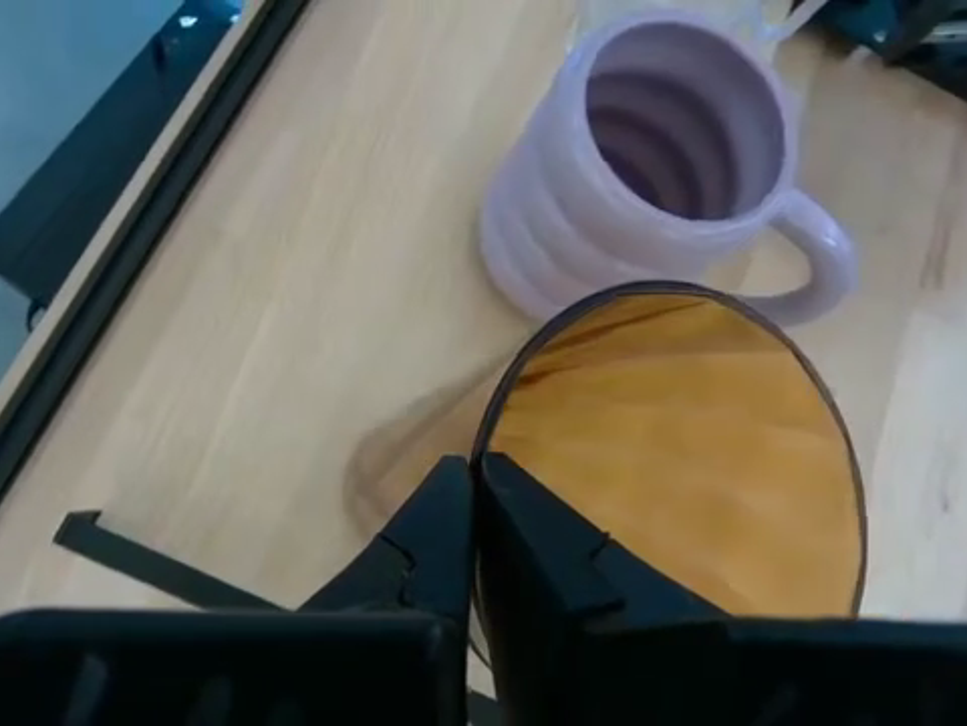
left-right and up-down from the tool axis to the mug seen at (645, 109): 7.8cm to the right, 6.4cm up.
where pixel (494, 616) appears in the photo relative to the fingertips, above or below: Below.
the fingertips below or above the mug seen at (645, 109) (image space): Below.
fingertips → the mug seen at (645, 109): 19.7cm.
